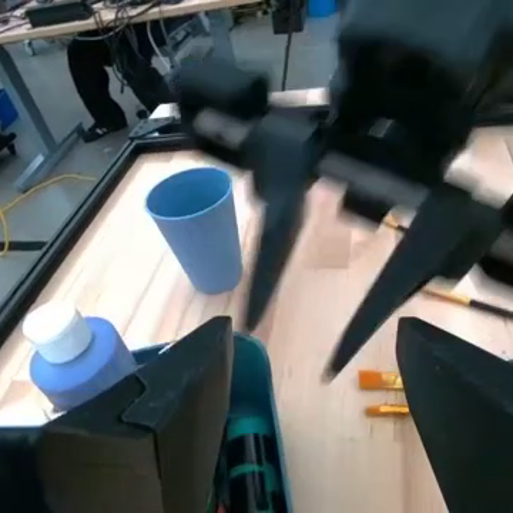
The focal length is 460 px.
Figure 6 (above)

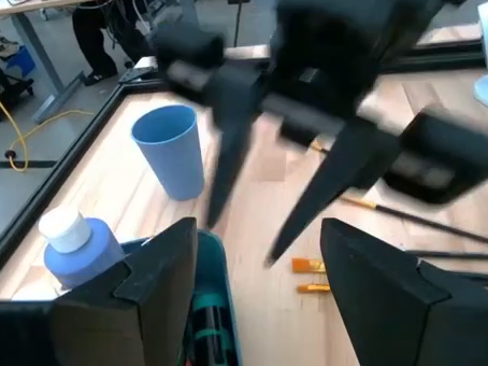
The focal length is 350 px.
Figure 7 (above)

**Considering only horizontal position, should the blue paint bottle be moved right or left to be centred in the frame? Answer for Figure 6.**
right

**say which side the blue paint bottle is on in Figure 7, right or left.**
left

